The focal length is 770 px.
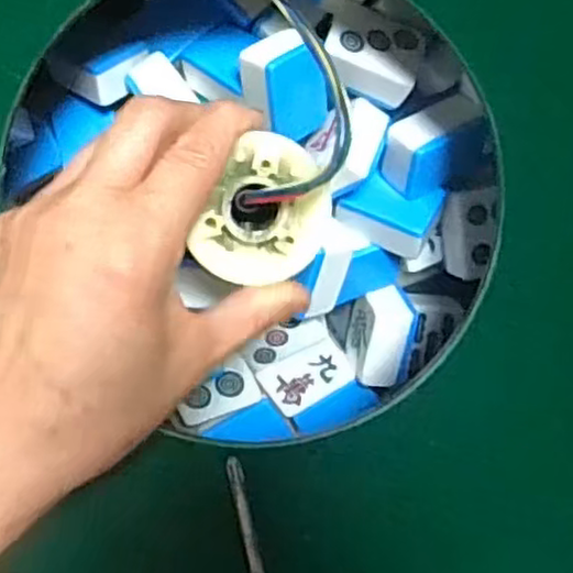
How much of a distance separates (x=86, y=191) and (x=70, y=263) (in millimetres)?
26

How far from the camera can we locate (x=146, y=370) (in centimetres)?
25.3

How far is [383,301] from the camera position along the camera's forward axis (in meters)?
0.409

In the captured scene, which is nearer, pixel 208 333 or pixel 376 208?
pixel 208 333

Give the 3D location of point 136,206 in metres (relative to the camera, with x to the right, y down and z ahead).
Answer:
(-0.049, -0.026, 0.243)

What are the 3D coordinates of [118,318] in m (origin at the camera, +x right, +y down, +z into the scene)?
(-0.053, 0.009, 0.239)

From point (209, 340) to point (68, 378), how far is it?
54mm

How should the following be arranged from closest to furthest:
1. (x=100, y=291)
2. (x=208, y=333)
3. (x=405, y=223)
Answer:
(x=100, y=291)
(x=208, y=333)
(x=405, y=223)

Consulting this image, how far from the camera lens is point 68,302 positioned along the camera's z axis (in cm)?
23.9

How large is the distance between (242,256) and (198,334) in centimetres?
3.7

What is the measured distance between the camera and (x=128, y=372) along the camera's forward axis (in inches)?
9.78

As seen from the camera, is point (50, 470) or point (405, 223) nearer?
point (50, 470)

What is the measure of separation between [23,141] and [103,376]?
184 millimetres

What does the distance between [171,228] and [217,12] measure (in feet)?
0.575

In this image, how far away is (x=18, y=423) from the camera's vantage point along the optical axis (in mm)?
244

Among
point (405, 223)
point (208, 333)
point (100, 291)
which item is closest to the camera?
point (100, 291)

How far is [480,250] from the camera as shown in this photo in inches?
15.95

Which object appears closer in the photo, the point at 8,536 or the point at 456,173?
the point at 8,536

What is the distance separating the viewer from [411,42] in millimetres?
350

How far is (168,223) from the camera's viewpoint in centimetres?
24.7

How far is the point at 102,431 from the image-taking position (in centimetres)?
25.2

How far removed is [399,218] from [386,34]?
0.286 feet

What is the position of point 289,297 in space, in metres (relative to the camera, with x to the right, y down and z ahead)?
(0.000, 0.003, 0.292)
